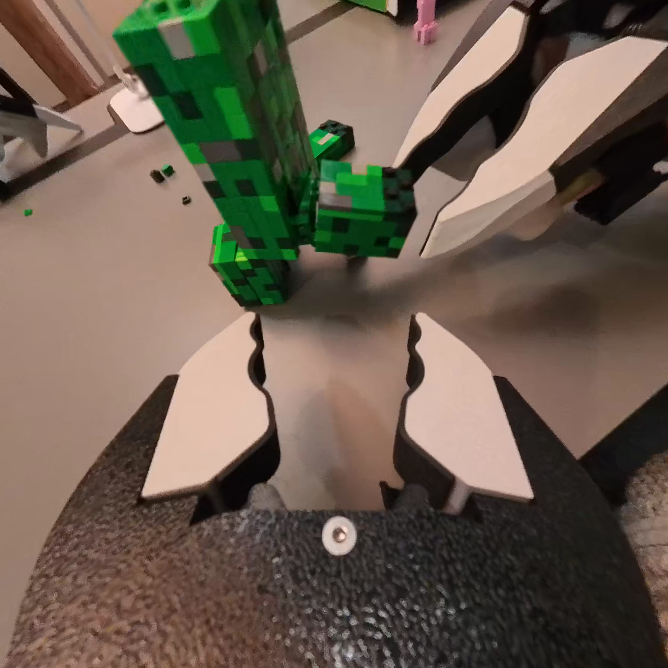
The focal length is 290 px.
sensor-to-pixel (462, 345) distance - 0.103 meters.
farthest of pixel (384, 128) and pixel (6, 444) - Pixel (384, 128).
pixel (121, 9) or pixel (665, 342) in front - Pixel (665, 342).
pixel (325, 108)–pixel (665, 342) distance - 0.356 meters.
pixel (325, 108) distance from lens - 0.321 meters.
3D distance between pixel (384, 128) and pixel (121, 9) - 3.852 meters.
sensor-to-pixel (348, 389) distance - 0.173 meters.
